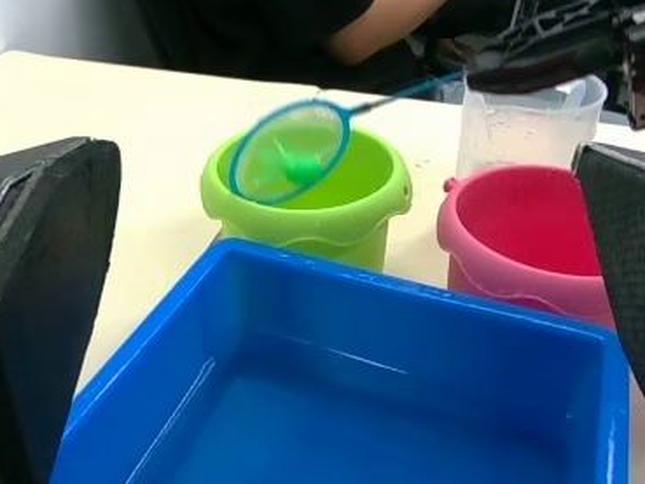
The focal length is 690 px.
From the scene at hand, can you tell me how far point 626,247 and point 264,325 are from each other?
27.0 cm

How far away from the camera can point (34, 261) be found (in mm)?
67

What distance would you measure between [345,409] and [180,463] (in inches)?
3.05

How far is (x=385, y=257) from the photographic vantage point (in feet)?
1.350

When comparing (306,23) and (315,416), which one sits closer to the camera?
(315,416)

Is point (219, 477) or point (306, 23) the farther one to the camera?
point (306, 23)

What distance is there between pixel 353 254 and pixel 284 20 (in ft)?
1.960

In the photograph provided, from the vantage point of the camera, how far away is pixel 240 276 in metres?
0.331

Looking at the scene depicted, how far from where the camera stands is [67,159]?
7.9 centimetres

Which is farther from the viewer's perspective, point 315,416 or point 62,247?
point 315,416

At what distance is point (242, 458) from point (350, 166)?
0.175 metres

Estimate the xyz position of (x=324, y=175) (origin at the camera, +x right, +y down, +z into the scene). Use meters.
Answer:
(0.000, -0.039, 0.395)

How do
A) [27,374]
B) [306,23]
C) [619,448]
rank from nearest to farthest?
1. [27,374]
2. [619,448]
3. [306,23]

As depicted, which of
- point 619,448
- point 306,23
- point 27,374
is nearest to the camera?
point 27,374

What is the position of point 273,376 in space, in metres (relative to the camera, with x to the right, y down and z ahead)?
(-0.024, 0.065, 0.340)

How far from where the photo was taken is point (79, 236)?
8.0 cm

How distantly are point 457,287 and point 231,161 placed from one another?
144mm

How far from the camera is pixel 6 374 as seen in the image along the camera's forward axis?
2.47 inches

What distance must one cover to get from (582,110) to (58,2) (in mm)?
737

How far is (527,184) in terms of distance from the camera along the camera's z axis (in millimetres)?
328

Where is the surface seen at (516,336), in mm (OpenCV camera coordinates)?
(82, 39, 294)

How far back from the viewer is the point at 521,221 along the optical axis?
344 millimetres

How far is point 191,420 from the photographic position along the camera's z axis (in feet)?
1.027
